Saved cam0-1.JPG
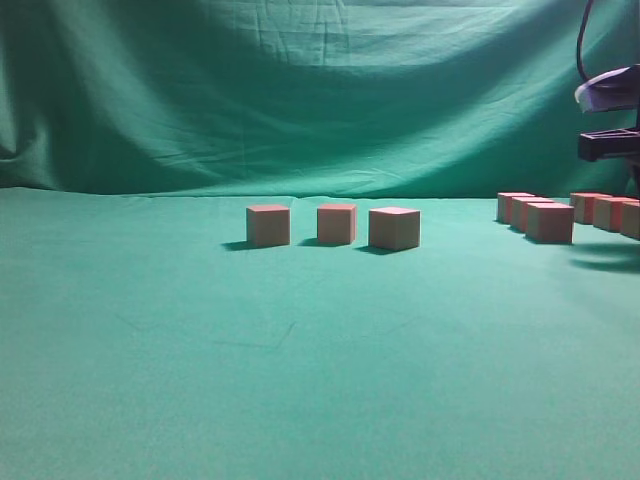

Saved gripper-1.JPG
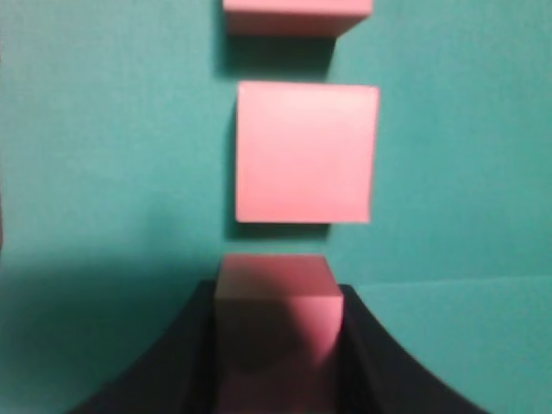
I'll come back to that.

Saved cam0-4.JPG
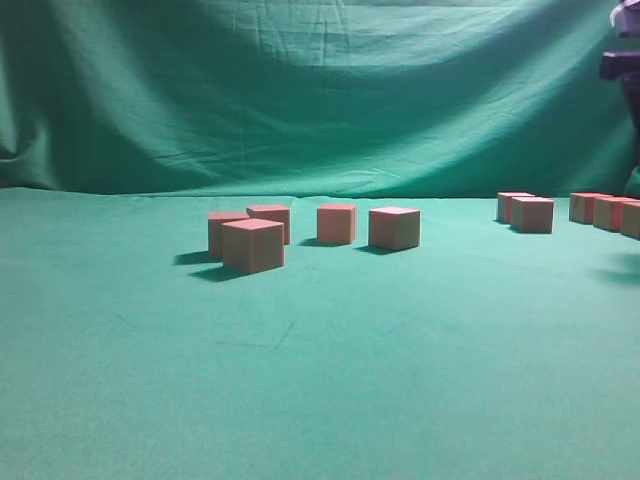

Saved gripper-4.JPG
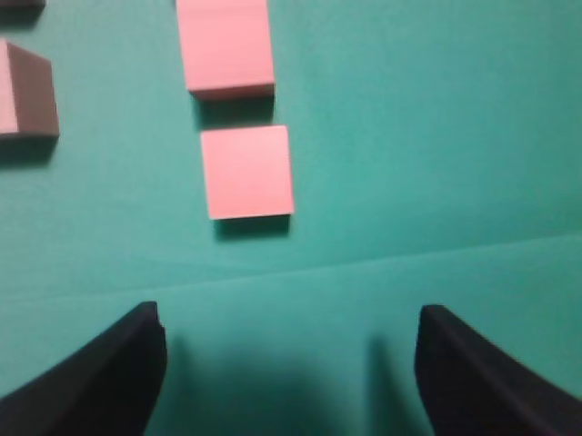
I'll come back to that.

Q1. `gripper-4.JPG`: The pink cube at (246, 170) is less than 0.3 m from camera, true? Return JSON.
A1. {"answer": true}

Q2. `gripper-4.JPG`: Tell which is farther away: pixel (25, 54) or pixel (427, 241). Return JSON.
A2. {"answer": "pixel (427, 241)"}

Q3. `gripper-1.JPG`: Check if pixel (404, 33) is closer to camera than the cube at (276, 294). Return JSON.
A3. {"answer": false}

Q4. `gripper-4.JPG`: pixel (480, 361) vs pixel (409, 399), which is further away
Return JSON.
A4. {"answer": "pixel (409, 399)"}

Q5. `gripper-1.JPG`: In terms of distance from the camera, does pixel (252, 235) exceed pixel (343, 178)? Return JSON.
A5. {"answer": true}

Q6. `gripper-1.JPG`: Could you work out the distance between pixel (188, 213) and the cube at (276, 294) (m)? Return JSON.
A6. {"answer_m": 0.039}

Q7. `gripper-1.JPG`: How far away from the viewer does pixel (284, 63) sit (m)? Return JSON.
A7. {"answer_m": 0.115}

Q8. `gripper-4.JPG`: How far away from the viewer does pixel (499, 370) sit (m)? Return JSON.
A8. {"answer_m": 0.084}

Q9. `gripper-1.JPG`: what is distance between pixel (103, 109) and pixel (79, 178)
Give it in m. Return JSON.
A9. {"answer_m": 0.019}

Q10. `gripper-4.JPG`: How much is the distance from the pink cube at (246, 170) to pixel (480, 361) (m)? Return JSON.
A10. {"answer_m": 0.092}

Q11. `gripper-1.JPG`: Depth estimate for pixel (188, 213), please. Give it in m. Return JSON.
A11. {"answer_m": 0.120}

